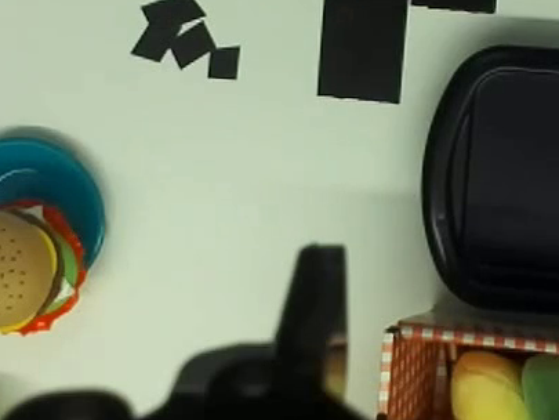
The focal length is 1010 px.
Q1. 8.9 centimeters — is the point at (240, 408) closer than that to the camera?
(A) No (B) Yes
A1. (A) No

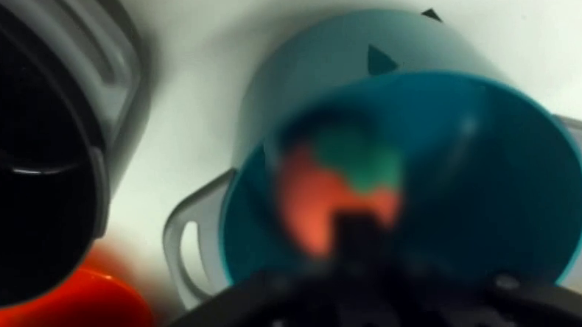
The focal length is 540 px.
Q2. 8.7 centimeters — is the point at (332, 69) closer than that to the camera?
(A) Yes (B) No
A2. (B) No

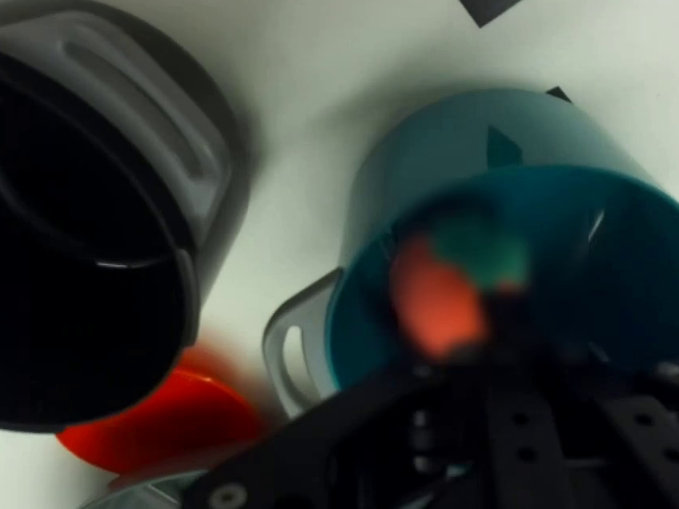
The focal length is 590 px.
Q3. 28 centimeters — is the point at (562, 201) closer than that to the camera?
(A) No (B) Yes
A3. (B) Yes

